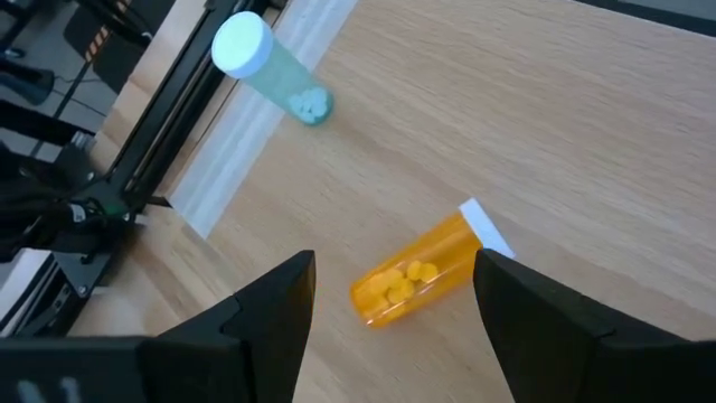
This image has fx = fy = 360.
Shove the teal bottle at pixel (x=272, y=68) away from the orange bottle at pixel (x=425, y=270): does it go right or left in this picture?
A: left
B: right
A

Using top-left origin pixel coordinates, which of the teal bottle at pixel (x=272, y=68) or the orange bottle at pixel (x=425, y=270) has the minimum vertical coordinate?
A: the teal bottle
B: the orange bottle
A

In standard image pixel coordinates, would the check x(the orange bottle at pixel (x=425, y=270)) < x(the teal bottle at pixel (x=272, y=68)) pass?
A: yes
B: no
B

Using the usual image convention with the origin at the top-left corner, which has a greater row index: the teal bottle at pixel (x=272, y=68) or the orange bottle at pixel (x=425, y=270)?
A: the teal bottle
B: the orange bottle
B

